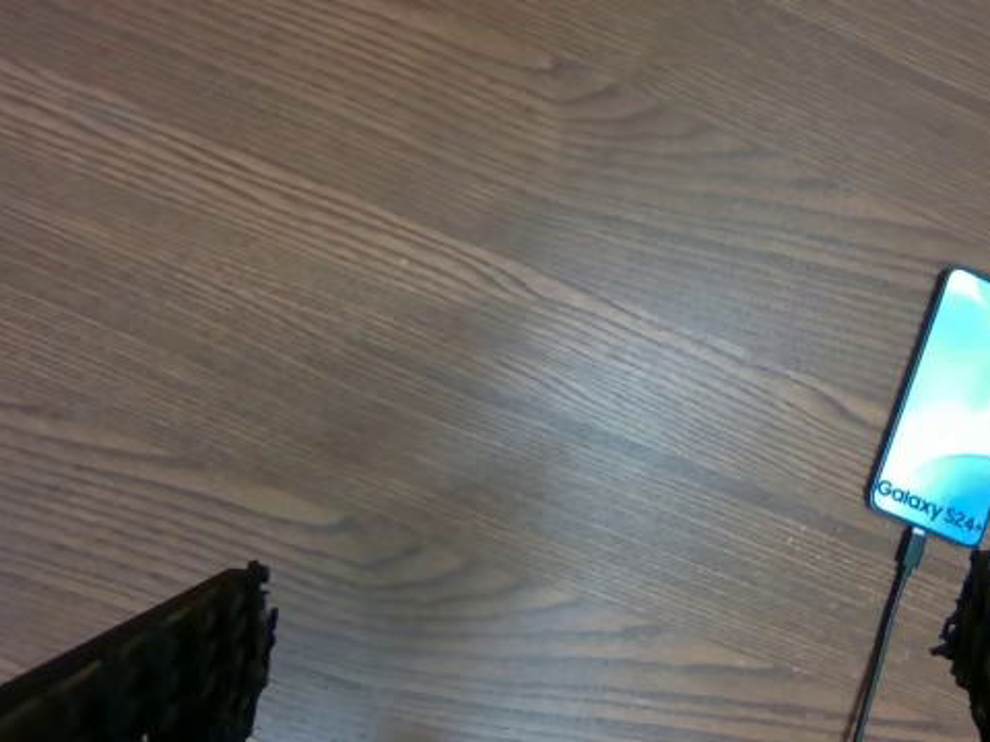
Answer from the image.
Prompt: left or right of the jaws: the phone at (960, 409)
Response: Right

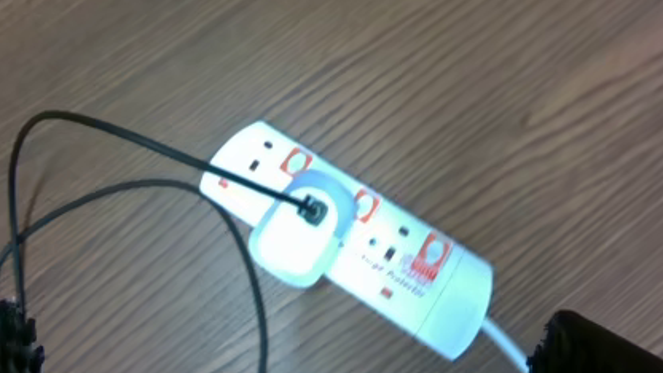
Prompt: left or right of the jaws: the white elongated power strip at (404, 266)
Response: Right

